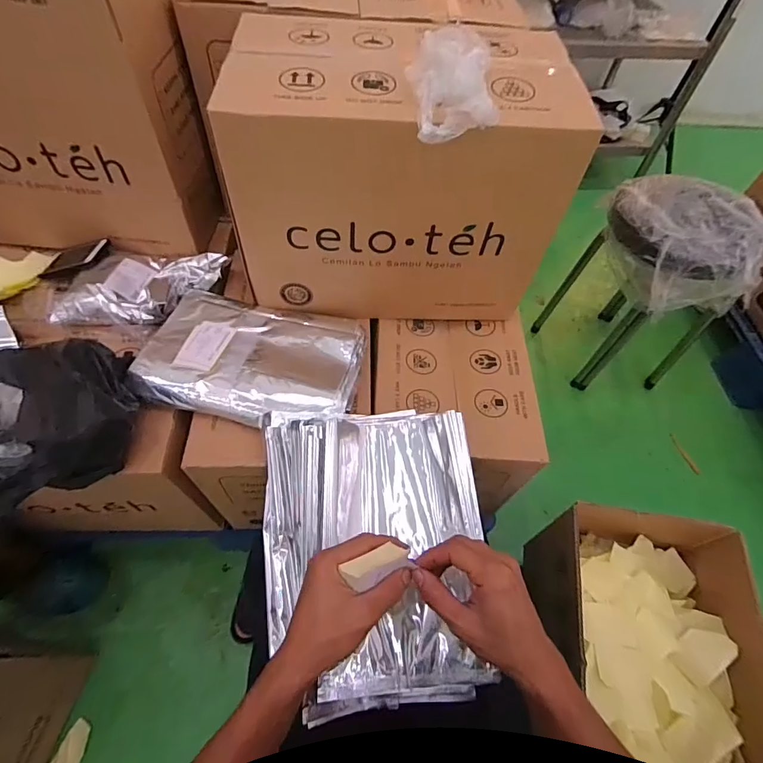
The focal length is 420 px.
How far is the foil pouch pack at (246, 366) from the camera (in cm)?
65.2
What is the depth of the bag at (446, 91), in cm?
45.5
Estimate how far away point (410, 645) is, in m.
0.477
